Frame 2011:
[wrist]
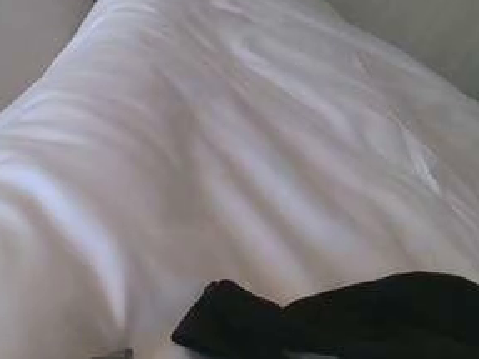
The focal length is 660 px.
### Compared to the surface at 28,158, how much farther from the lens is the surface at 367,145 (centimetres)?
29.7 centimetres

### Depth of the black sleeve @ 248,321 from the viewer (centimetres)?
24.3 centimetres

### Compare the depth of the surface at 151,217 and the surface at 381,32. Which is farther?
the surface at 381,32

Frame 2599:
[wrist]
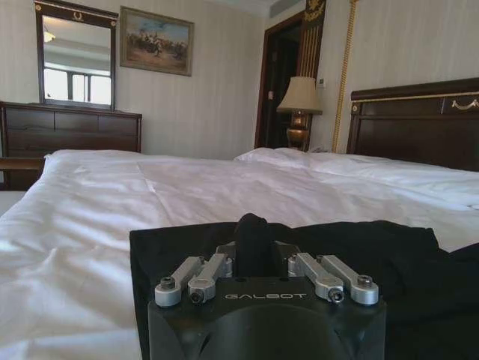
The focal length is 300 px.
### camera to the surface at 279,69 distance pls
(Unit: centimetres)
385.6 centimetres

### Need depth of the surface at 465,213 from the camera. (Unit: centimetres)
83.2 centimetres

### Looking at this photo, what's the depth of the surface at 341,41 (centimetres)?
262.7 centimetres

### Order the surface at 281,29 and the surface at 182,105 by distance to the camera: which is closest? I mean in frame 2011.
the surface at 182,105

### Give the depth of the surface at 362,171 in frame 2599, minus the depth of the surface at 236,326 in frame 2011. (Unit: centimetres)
96.8 centimetres

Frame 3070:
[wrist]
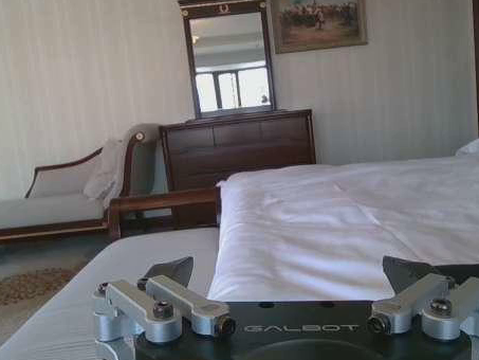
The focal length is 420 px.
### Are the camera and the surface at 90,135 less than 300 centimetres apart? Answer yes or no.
no

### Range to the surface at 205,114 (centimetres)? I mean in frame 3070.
358.6 centimetres

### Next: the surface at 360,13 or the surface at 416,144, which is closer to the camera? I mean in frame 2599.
the surface at 416,144

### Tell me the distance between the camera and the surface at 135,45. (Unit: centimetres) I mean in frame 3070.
356.0 centimetres

